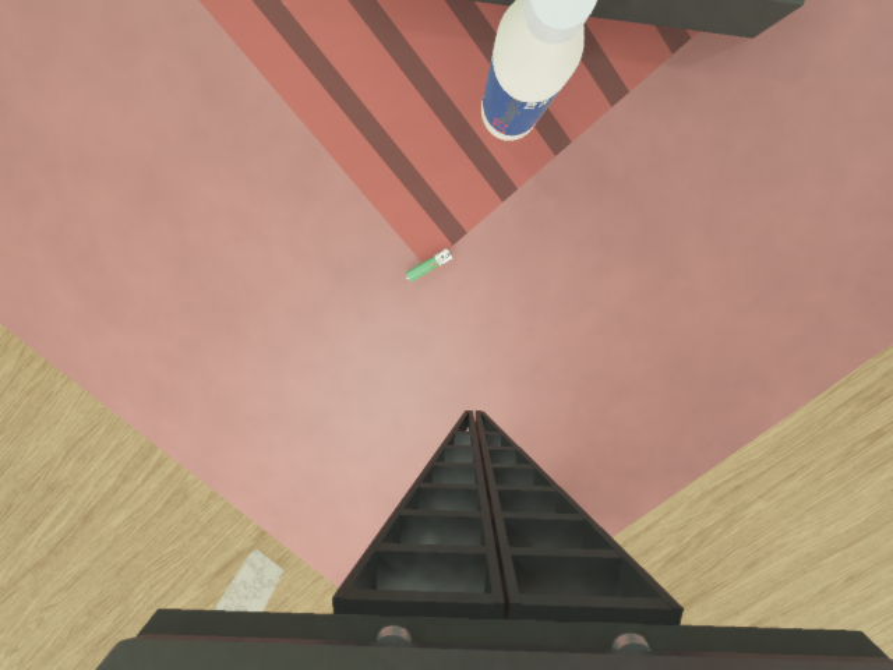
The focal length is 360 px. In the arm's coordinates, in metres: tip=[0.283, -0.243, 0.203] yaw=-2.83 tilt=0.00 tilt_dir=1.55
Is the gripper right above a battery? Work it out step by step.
Battery: pixel (429, 265)
Spot straight below the gripper: (461, 310)
Offset right in the image ≈ -0.030 m
Offset up in the image ≈ 0.042 m
Image right, in the arm's axes = (cos(yaw), sin(yaw)) = (cos(-2.83), sin(-2.83)) = (-0.952, -0.307)
Image up, in the arm's axes = (-sin(yaw), cos(yaw)) = (0.307, -0.952)
Move = offset right × image right + offset up × image up = -0.030 × (-0.952, -0.307) + 0.042 × (0.307, -0.952) = (0.041, -0.031) m
Target = tip + move = (0.283, -0.243) + (0.041, -0.031) = (0.324, -0.274) m
Distance to move = √(0.041² + (-0.031)²) = 0.051 m
Lined up (within 0.02 m)? 0.051 ≥ 0.02, so no
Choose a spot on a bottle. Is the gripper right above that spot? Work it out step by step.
Bottle: pixel (532, 62)
Spot straight below the gripper: (461, 310)
Offset right in the image ≈ 0.030 m
Offset up in the image ≈ 0.155 m
Image right, in the arm's axes = (cos(yaw), sin(yaw)) = (cos(-2.83), sin(-2.83)) = (-0.952, -0.307)
Image up, in the arm's axes = (-sin(yaw), cos(yaw)) = (0.307, -0.952)
Move = offset right × image right + offset up × image up = 0.030 × (-0.952, -0.307) + 0.155 × (0.307, -0.952) = (0.019, -0.157) m
Target = tip + move = (0.283, -0.243) + (0.019, -0.157) = (0.302, -0.400) m
Distance to move = √(0.019² + (-0.157)²) = 0.158 m
Lined up (within 0.02 m)? 0.158 ≥ 0.02, so no
